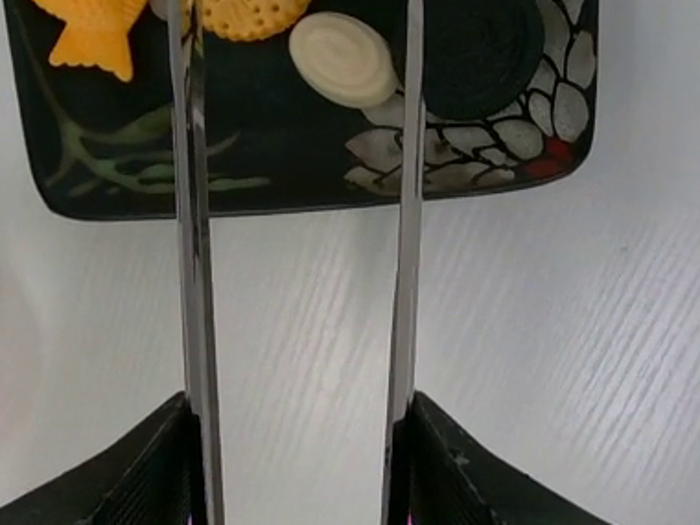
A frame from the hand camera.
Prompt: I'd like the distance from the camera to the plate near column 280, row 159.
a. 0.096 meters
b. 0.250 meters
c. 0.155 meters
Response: b.

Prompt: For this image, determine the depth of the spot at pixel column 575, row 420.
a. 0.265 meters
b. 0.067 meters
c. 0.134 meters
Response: a.

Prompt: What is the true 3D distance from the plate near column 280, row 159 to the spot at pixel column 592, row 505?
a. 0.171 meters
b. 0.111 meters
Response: a.

